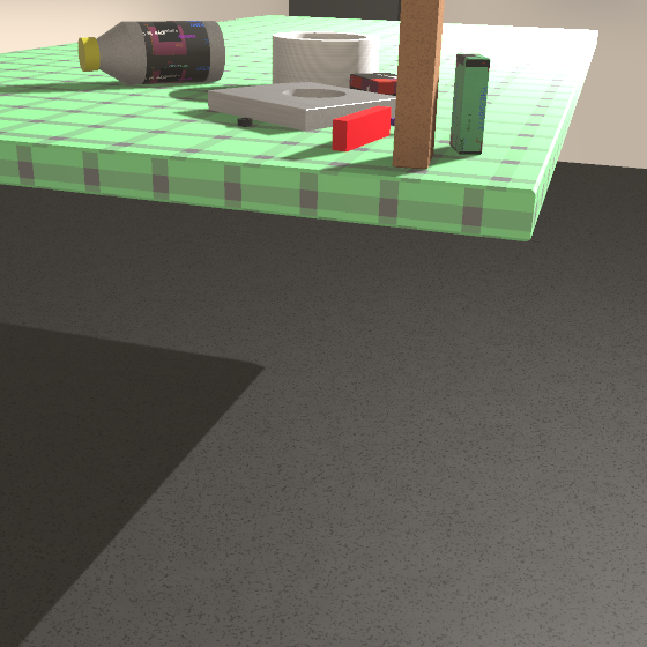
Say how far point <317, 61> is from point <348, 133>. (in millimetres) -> ~243 mm
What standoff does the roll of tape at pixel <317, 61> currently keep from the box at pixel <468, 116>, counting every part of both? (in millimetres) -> ~227 mm
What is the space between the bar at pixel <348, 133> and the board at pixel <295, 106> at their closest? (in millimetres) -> ~39 mm
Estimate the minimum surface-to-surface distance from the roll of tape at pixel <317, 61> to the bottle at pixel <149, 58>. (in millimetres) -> ~45 mm
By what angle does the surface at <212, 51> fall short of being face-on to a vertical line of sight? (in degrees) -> ~84°
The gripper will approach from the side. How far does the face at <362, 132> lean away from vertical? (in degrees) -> ~0°
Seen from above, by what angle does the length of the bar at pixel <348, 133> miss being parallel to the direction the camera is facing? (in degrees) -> ~28°
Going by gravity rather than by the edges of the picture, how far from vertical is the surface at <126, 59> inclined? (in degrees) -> ~5°
